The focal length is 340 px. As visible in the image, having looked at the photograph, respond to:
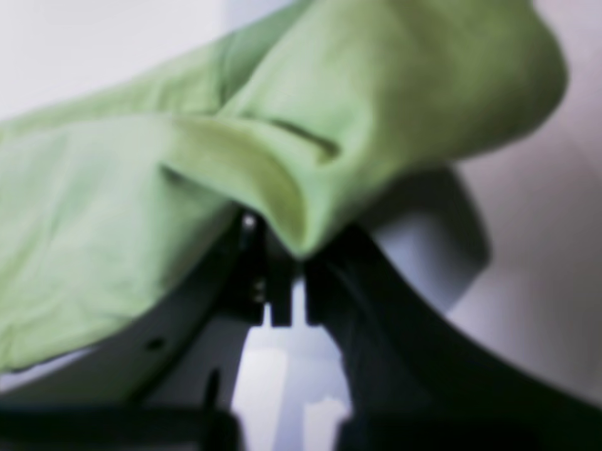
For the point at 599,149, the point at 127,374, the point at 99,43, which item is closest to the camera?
the point at 127,374

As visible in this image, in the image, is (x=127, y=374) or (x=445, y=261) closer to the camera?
(x=127, y=374)

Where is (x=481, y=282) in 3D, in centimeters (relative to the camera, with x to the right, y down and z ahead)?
(7.6, 2.4, 14.6)

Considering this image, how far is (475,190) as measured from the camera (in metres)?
0.15

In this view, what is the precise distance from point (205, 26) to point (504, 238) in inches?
8.76

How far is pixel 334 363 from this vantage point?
0.551ft

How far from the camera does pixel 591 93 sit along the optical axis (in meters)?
0.14

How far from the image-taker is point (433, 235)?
15.4 cm

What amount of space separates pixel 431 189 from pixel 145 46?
0.24m

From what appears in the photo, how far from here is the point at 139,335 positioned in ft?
0.20

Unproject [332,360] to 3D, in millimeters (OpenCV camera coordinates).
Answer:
(15, 66, 168)

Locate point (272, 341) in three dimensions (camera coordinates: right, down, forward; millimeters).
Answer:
(-15, 63, 184)

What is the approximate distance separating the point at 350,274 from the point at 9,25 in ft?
1.60

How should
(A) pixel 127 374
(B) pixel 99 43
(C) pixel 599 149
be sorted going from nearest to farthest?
(A) pixel 127 374 → (C) pixel 599 149 → (B) pixel 99 43

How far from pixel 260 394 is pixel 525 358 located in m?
0.13

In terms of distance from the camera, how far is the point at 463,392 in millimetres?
48

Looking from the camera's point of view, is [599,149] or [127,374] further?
[599,149]

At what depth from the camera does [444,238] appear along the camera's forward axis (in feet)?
0.50

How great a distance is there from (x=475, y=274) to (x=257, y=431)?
13.7 cm

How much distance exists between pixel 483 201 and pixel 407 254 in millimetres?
39

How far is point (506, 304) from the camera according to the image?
0.14 metres

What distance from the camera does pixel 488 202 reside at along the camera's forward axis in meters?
0.15
